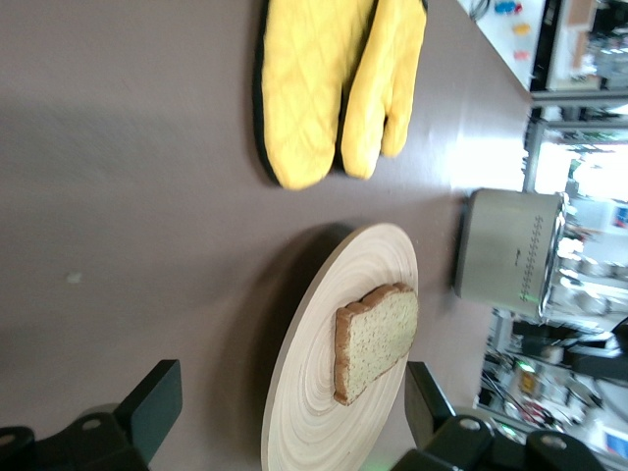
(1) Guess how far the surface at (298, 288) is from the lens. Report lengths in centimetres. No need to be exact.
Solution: ~37 centimetres
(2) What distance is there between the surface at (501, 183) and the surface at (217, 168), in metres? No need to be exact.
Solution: ~1.08 metres
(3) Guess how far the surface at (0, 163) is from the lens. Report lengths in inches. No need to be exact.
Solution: ~6 inches
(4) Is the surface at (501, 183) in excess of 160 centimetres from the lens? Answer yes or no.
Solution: no
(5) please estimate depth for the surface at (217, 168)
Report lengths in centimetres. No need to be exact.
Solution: ~26 centimetres
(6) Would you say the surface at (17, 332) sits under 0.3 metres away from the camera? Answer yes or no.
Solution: yes
